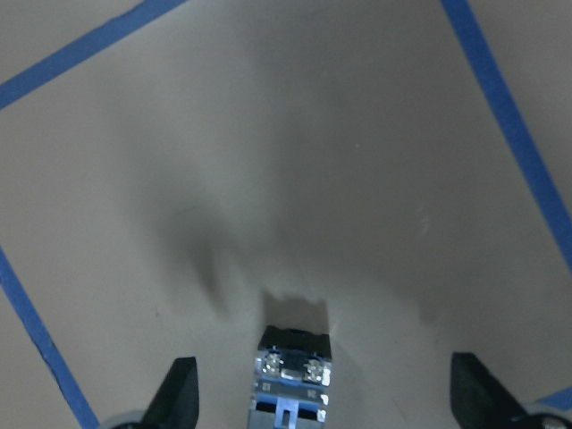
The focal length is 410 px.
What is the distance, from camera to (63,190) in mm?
195

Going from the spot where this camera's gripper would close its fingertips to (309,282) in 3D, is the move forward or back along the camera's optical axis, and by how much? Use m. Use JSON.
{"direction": "forward", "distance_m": 0.029}

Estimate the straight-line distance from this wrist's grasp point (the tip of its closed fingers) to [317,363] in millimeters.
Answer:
2

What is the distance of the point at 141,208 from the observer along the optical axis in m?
0.193

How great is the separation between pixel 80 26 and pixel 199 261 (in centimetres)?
11.9

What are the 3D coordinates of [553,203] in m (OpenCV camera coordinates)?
(0.114, -0.006, 0.178)

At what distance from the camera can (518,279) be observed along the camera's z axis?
182mm

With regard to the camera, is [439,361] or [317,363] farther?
[439,361]

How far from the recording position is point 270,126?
0.184 meters

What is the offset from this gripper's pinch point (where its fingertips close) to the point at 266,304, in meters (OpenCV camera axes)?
(-0.022, -0.017, 0.032)

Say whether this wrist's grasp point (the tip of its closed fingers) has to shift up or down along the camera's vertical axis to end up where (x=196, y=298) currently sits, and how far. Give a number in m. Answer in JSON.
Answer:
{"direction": "up", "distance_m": 0.019}

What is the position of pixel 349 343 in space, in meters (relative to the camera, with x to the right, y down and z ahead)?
(0.028, 0.059, 0.191)

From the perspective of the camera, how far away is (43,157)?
0.194 m

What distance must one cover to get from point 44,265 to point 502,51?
229 millimetres

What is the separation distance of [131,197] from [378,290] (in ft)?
0.398

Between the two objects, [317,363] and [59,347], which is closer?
[317,363]

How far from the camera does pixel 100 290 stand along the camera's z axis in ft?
0.651

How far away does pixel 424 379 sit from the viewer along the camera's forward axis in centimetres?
19.0

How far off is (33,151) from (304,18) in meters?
0.139

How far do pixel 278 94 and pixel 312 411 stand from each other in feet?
0.430

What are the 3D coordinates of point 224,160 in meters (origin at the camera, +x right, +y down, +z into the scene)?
(-0.029, -0.025, 0.187)

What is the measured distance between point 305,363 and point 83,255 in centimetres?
11.7

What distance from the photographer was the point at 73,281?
199 millimetres

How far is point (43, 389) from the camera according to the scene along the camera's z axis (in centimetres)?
20.6
